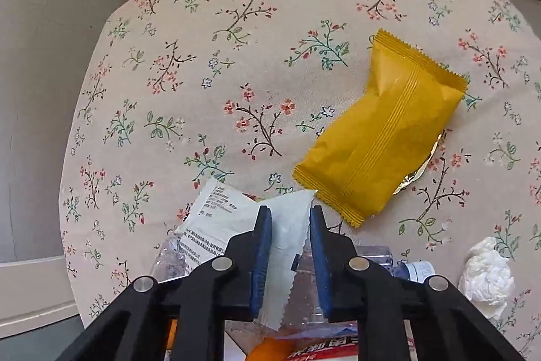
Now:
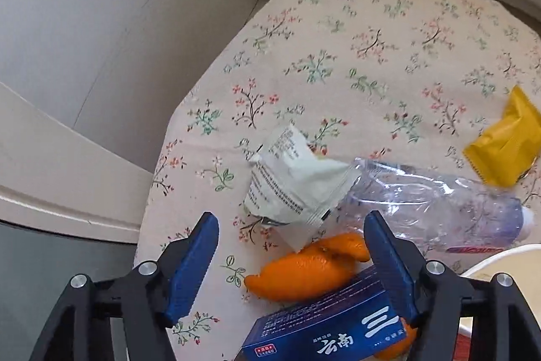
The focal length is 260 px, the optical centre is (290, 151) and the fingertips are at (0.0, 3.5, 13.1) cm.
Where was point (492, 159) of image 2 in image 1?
[334, 180]
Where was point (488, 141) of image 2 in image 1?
[324, 155]
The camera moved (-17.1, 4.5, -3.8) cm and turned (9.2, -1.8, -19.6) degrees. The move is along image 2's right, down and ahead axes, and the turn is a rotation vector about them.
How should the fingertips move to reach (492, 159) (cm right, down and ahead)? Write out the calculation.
Match in image 1: (334, 180)
Lens distortion: too large to triangulate
Depth ~ 19.1 cm
Right of the camera ~ 19.1 cm
Down from the camera ~ 0.8 cm
Offset = (right, down, depth) - fingertips = (19.1, 0.8, 19.1) - (0.0, 3.5, 13.1) = (19.1, -2.7, 6.0) cm
If I closed now, would that point be between the fingertips? no
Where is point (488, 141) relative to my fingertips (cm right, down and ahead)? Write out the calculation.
Match in image 1: (324, 155)
Lens distortion: too large to triangulate
Depth ~ 19.5 cm
Right of the camera ~ 19.0 cm
Down from the camera ~ -0.9 cm
Offset = (right, down, depth) - fingertips = (19.0, -0.9, 19.5) - (0.0, 3.5, 13.1) = (19.0, -4.4, 6.4) cm
If I closed now, would that point be between the fingertips? no
